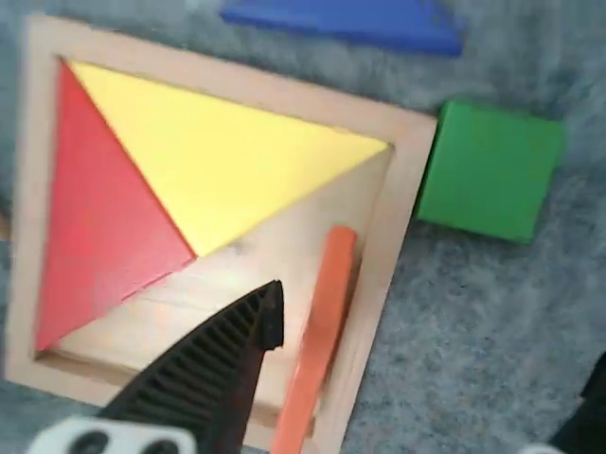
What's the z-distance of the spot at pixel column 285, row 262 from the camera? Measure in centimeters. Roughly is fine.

Approx. 15 centimetres.

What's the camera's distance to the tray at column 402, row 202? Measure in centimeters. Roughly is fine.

Approx. 14 centimetres.

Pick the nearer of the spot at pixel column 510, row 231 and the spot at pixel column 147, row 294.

The spot at pixel column 510, row 231.

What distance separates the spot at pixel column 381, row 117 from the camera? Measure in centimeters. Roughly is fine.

Approx. 13 centimetres.

